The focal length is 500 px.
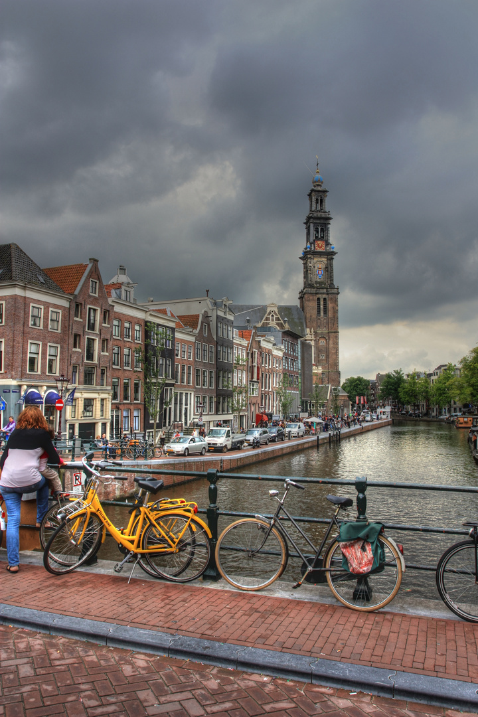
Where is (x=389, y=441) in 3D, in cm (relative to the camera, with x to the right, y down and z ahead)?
(1709, 939, 5641)

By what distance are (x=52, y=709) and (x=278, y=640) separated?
179 centimetres

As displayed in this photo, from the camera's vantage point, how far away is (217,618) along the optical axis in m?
4.63

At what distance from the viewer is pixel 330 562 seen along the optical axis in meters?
5.04

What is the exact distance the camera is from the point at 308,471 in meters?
31.2

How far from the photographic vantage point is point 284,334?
261 feet

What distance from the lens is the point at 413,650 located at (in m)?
4.00

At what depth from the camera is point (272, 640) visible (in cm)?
417

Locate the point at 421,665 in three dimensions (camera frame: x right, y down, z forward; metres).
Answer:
(1.39, 2.34, 3.78)

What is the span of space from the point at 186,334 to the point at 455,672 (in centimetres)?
4412

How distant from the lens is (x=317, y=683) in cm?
371

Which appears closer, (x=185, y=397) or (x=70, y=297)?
(x=70, y=297)

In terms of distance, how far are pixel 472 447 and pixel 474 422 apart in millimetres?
36930

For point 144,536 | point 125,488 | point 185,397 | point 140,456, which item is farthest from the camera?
point 185,397

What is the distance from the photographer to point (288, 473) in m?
29.8

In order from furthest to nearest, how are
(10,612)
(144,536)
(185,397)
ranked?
(185,397) → (144,536) → (10,612)

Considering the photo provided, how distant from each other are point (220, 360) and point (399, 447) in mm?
20249

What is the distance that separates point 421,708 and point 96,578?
371 cm

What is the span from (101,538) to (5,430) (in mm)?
20120

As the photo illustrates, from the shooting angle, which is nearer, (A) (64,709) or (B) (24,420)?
(A) (64,709)

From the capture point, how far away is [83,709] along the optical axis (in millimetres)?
3367

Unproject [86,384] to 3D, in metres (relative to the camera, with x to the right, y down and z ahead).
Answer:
(-10.79, 1.81, 35.16)

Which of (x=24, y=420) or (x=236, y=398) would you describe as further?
(x=236, y=398)
